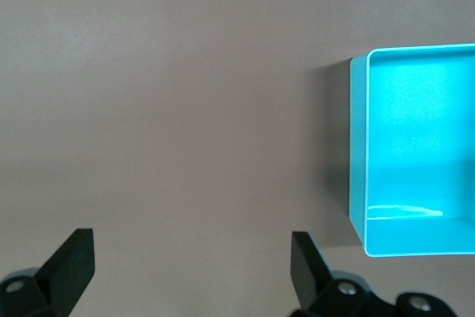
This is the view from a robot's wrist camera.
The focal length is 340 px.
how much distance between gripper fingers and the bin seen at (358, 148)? approximately 436 millimeters
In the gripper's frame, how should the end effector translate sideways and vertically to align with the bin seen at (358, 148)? right: 238 millimeters and down: 36 millimeters
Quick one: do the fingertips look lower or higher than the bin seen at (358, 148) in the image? lower
